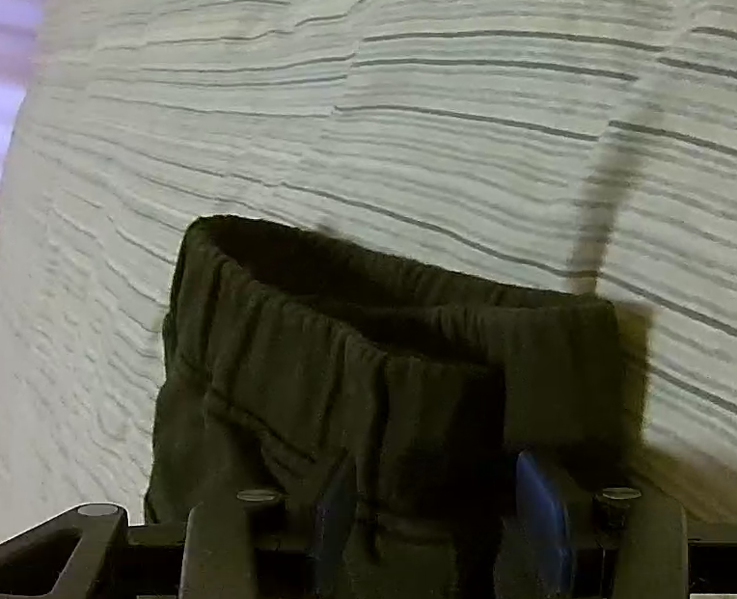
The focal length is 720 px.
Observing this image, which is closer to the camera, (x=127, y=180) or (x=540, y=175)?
(x=540, y=175)

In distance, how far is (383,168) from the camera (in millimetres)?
274

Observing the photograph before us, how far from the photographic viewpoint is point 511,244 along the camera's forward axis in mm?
213

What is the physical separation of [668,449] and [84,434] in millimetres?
541

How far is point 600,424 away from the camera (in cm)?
15.0

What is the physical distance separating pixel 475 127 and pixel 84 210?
542 millimetres

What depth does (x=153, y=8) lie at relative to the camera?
1.982ft

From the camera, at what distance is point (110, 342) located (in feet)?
1.794

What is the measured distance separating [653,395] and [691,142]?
0.066 m

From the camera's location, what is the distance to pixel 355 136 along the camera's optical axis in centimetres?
29.4

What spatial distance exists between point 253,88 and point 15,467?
67.3 centimetres

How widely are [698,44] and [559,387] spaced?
10.1 centimetres

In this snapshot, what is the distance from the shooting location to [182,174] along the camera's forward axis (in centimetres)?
46.7

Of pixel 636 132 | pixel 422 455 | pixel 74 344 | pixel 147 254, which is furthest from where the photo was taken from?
pixel 74 344

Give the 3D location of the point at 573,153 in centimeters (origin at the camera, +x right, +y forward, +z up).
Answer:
(5.9, 20.0, 4.2)

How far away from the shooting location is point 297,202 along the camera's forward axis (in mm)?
327

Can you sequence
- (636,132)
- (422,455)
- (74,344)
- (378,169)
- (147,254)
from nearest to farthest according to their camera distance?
1. (422,455)
2. (636,132)
3. (378,169)
4. (147,254)
5. (74,344)

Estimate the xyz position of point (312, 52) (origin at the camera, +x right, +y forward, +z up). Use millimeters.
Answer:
(-29, 342, 122)

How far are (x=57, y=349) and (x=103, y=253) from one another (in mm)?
168

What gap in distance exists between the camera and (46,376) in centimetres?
72.7

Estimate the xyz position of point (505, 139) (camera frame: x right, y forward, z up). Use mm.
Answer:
(43, 221, 51)

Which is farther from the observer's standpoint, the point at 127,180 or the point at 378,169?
the point at 127,180
